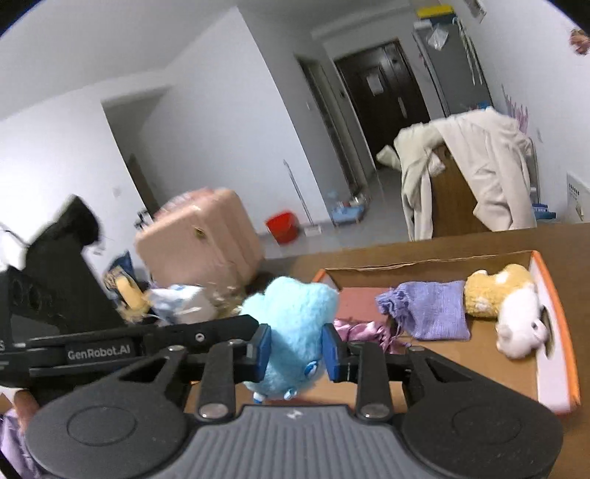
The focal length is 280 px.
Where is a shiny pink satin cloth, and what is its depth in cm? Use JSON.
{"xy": [357, 327], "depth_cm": 32.6}
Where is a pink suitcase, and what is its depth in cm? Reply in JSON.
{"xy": [199, 240], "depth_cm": 56.6}
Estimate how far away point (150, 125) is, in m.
3.120
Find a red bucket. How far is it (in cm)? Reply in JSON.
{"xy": [281, 227], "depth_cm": 297.0}
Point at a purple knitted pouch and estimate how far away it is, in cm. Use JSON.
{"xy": [431, 309], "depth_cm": 31.2}
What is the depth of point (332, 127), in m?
3.337
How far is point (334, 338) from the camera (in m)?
0.115
